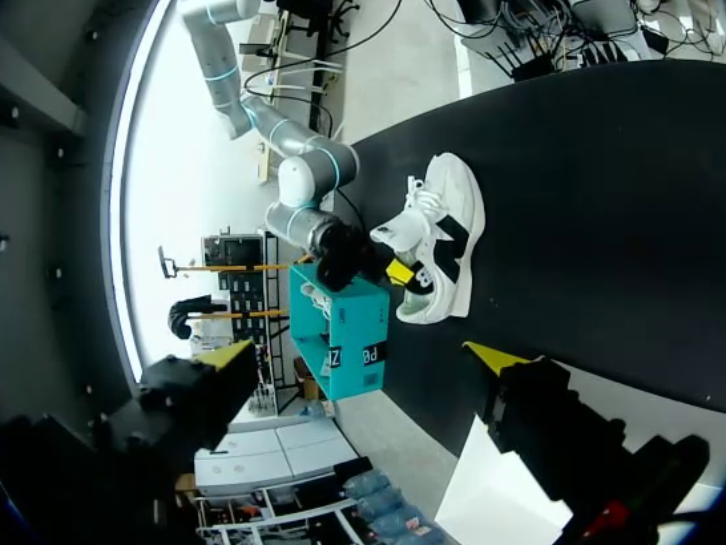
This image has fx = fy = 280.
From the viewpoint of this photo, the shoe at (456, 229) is 41.6cm away.
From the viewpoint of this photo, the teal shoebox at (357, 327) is 65.4cm away.
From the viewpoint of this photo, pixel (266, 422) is 304.3cm away.
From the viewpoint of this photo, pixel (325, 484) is 230.3cm away.
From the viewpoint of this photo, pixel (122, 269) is 242.9cm away.
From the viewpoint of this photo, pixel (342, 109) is 261.1cm away.
